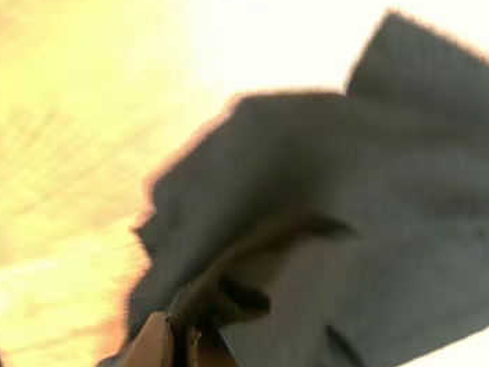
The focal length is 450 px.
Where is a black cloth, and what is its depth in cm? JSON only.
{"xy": [471, 189], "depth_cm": 27.6}
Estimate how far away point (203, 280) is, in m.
0.329
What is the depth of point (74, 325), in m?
0.393
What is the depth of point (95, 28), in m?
0.352
